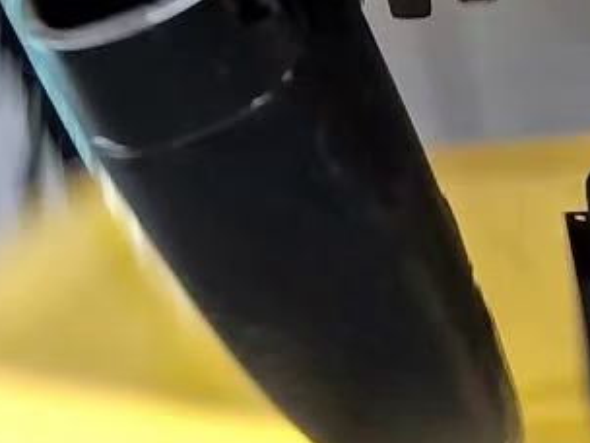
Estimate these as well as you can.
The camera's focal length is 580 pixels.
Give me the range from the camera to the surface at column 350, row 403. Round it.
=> The surface at column 350, row 403 sits about 9 centimeters away.
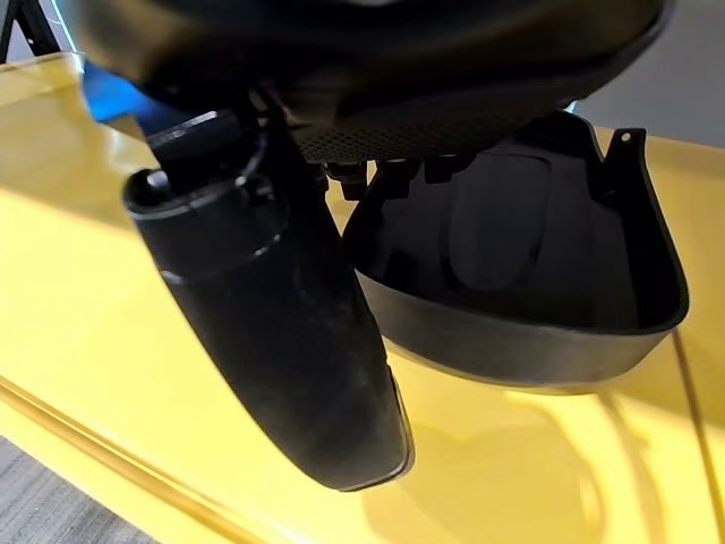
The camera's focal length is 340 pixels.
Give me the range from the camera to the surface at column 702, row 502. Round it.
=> The surface at column 702, row 502 sits about 12 centimeters away.
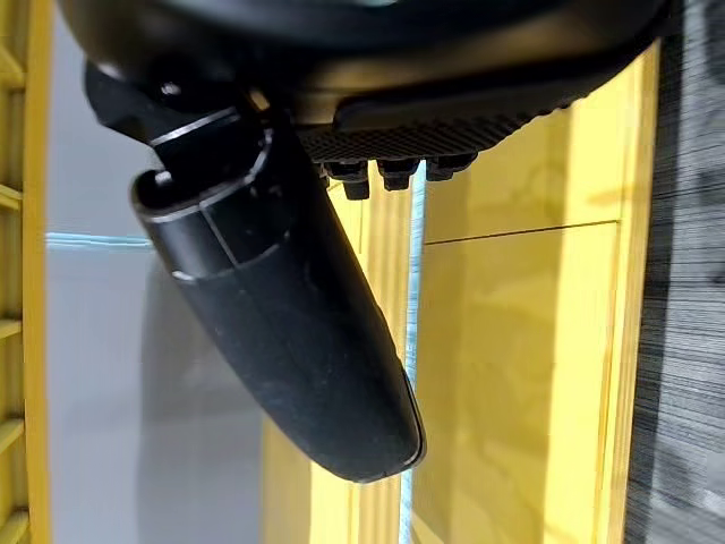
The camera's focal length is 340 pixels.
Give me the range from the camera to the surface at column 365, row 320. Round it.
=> The surface at column 365, row 320 sits about 8 centimeters away.
